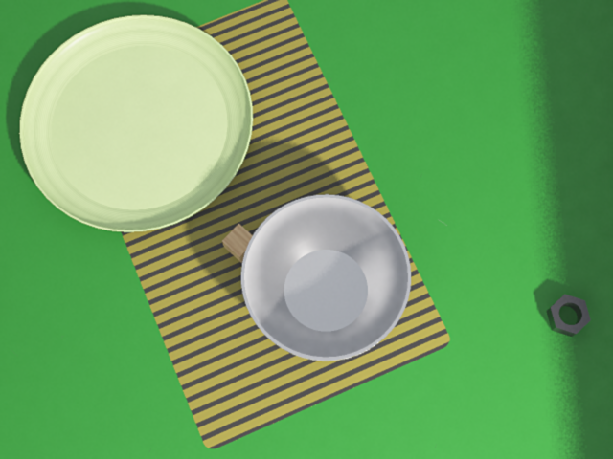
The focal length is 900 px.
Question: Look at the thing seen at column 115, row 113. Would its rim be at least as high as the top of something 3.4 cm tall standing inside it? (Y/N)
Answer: N.

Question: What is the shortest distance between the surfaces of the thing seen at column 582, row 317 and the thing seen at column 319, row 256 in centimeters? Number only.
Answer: 16.3

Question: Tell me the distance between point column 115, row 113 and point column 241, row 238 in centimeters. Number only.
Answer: 22.4

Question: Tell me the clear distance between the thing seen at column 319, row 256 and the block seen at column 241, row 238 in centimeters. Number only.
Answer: 1.7

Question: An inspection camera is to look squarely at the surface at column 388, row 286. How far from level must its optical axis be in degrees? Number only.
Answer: 36

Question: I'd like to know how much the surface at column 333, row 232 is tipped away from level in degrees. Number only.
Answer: 50

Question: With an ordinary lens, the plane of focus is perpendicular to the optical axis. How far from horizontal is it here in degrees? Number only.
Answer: 16

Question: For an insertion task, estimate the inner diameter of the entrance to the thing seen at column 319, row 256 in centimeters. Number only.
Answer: 16.9

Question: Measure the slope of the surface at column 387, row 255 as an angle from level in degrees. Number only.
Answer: 61

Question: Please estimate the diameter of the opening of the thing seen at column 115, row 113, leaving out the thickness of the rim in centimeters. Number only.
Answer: 26.6

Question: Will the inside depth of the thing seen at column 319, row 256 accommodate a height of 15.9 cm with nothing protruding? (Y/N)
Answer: N.

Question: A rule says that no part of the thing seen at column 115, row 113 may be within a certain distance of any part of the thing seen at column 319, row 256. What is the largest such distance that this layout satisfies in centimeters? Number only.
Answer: 8.1

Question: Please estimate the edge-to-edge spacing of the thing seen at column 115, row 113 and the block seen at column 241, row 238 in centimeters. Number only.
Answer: 4.1

